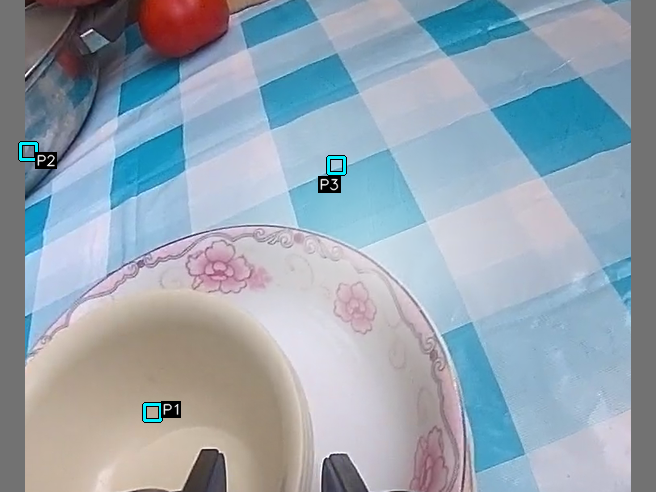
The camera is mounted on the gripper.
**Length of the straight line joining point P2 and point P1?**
0.286 metres.

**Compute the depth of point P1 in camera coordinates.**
0.170 metres.

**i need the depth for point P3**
0.310 metres.

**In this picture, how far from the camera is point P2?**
0.379 metres.

